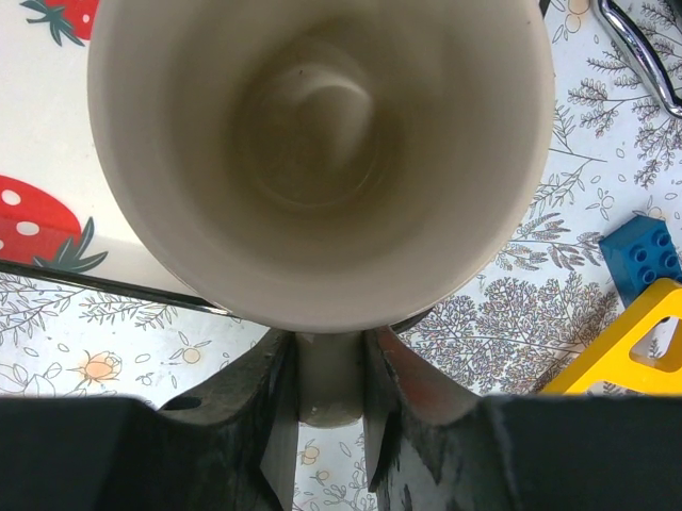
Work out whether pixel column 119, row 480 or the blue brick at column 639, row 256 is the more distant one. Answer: The blue brick at column 639, row 256.
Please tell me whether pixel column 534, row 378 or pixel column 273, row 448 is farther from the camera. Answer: Pixel column 534, row 378.
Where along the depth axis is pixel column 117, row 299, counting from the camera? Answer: 23.5 centimetres.
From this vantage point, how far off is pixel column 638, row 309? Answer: 27.5 centimetres.
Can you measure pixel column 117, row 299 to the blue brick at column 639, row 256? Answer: 29.5 centimetres.
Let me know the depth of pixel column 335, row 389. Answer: 12.5 centimetres.
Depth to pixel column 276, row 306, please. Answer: 9.3 centimetres.
